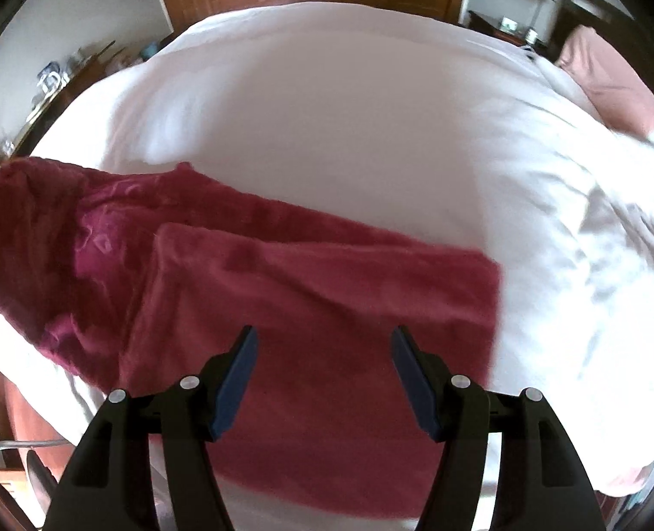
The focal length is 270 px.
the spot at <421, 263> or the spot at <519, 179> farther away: The spot at <519, 179>.
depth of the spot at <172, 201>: 254mm.
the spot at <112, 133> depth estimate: 324mm.
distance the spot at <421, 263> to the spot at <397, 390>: 101mm.
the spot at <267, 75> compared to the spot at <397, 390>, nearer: The spot at <397, 390>.
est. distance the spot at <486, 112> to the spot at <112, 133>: 627mm.
